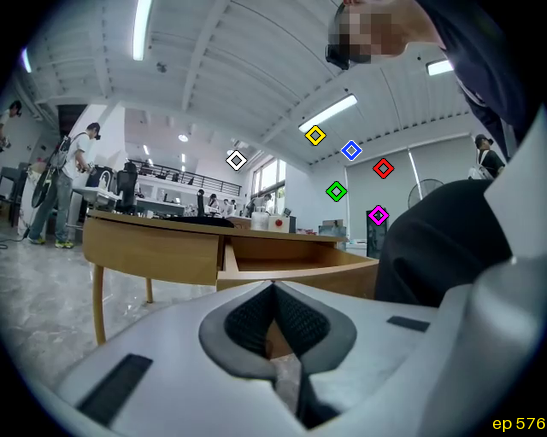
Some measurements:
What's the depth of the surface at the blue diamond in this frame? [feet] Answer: 10.0 feet
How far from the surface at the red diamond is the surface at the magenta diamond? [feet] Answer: 5.2 feet
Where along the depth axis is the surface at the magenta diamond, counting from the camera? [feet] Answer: 6.7 feet
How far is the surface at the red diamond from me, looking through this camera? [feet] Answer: 8.4 feet
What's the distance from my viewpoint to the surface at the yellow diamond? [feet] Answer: 9.4 feet
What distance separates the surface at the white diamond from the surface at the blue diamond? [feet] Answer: 17.4 feet
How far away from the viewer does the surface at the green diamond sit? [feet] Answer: 11.3 feet
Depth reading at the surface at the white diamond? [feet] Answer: 20.6 feet
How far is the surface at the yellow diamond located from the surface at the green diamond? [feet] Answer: 5.4 feet
